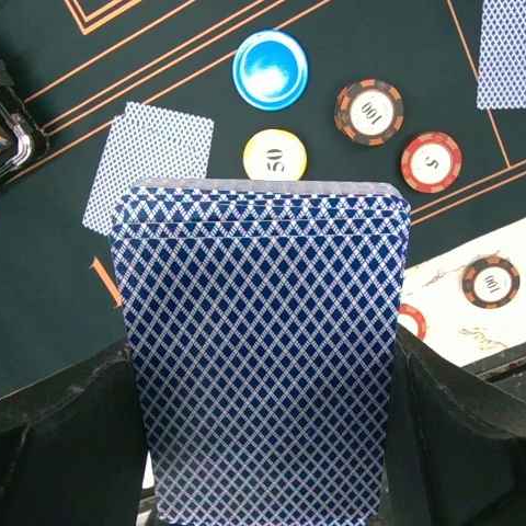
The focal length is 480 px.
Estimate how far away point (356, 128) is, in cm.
30.3
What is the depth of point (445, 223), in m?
0.34
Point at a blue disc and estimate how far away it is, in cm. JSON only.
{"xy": [269, 63], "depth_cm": 31.0}
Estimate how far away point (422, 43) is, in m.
0.31
